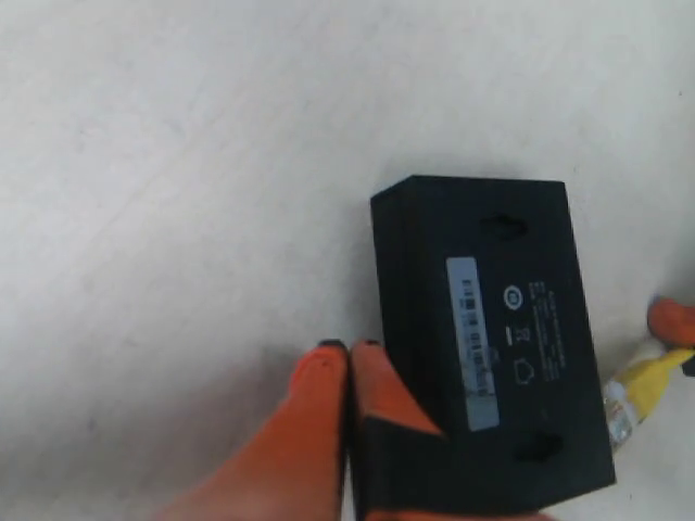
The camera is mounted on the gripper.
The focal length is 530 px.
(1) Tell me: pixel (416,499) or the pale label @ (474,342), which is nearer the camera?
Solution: pixel (416,499)
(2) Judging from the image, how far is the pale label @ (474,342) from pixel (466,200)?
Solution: about 0.03m
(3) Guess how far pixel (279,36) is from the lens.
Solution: about 0.14m
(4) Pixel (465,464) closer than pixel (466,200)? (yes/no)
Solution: yes
